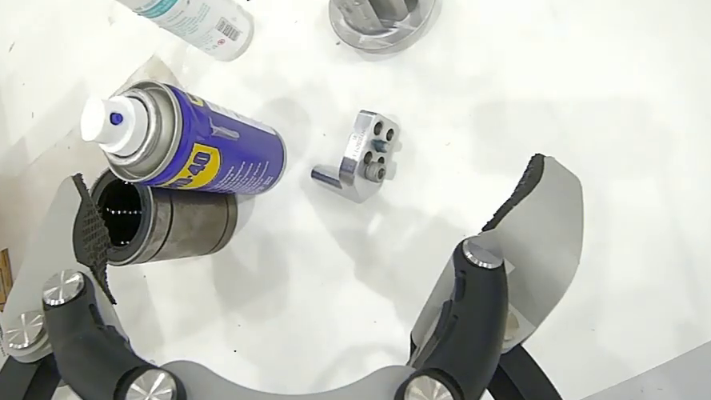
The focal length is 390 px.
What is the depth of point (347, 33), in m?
0.209
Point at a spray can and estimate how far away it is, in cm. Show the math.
Pixel: (161, 135)
Endpoints: (174, 189), (191, 94)
Span in pixels = √((191 - 174)² + (189 - 94)²) = 97 px
Actual span ≈ 4.0 cm
Depth = focal length · actual span / span in pixels = 390 · 4.0 / 97 = 16.1 cm
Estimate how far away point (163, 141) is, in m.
0.150
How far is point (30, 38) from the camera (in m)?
0.376
